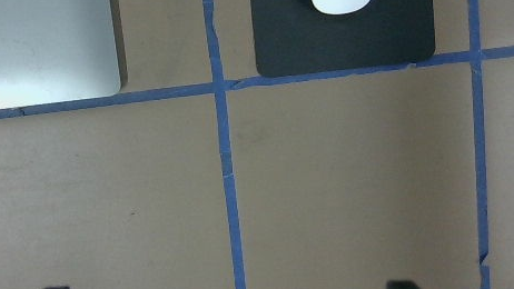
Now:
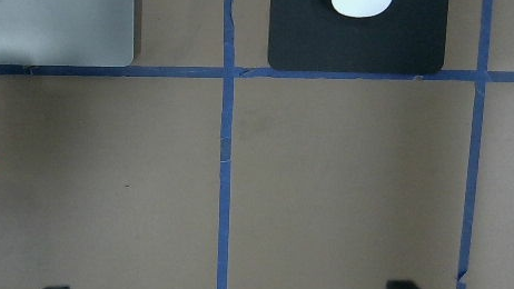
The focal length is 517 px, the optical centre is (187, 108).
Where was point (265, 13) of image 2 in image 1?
[247, 23]
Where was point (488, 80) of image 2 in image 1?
[484, 58]
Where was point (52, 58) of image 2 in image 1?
[40, 97]
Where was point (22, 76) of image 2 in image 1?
[13, 118]
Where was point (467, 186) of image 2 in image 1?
[476, 168]
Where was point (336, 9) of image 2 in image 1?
[318, 9]
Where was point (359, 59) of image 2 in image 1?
[349, 55]
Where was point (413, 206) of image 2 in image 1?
[424, 195]
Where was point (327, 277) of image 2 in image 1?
[347, 278]
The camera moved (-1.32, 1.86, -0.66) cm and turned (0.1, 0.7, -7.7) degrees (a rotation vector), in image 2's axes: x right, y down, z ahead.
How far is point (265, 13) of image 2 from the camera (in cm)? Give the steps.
In image 1: (247, 23)
Lens distortion: small
With the camera's turn undone = (247, 23) rotated by (-0.1, -0.7, 7.7) degrees = (251, 32)
Parallax in y = 32 - 13 = 19 px
Pixels from centre = 32 - 108 = -76 px
Depth = (focal length · move down - pixels from centre · move ahead) / parallax = (517 · 1.86 - (-76) · (-0.66)) / 19 = (961.62 - 50.16) / 19 = 911.46 / 19 = 48.0 cm
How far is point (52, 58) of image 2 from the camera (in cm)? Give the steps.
In image 1: (40, 97)
Lens distortion: small
With the camera's turn undone = (40, 97) rotated by (-0.1, -0.7, 7.7) degrees = (36, 78)
Parallax in y = 78 - 58 = 20 px
Pixels from centre = 78 - 108 = -30 px
Depth = (focal length · move down - pixels from centre · move ahead) / parallax = (517 · 1.86 - (-30) · (-0.66)) / 20 = (961.62 - 19.8) / 20 = 941.82 / 20 = 47.1 cm
